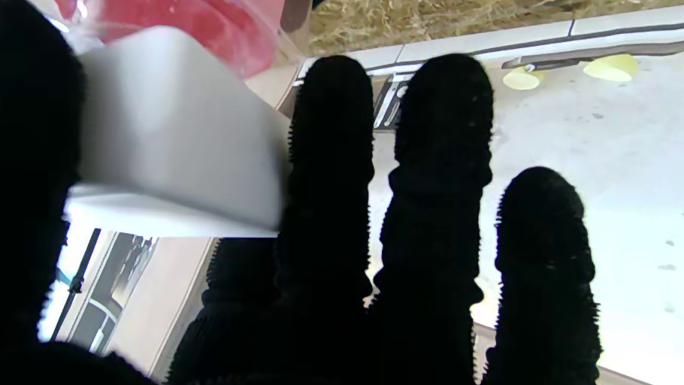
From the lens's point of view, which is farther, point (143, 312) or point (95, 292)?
point (95, 292)

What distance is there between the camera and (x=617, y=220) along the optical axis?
36.6 centimetres

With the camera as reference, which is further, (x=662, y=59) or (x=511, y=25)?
(x=511, y=25)

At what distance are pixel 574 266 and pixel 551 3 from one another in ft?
1.51

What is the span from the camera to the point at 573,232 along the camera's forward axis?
0.343ft

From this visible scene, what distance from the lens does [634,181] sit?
0.38 metres

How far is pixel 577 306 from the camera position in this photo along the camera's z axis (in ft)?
0.34

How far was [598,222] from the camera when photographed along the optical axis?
37.3 centimetres

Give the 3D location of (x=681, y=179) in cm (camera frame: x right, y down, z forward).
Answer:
(26.7, -1.1, 35.6)

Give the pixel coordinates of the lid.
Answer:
(176, 138)

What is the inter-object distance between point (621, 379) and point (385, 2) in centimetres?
45.1

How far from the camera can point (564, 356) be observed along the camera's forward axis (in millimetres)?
100

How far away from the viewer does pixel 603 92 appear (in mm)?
435

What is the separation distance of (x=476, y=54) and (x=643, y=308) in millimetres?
349

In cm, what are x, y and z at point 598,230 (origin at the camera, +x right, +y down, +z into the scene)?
(21.2, 3.1, 37.0)

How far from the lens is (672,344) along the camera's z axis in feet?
1.02

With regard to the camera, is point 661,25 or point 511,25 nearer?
point 661,25

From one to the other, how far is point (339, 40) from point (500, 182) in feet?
1.13
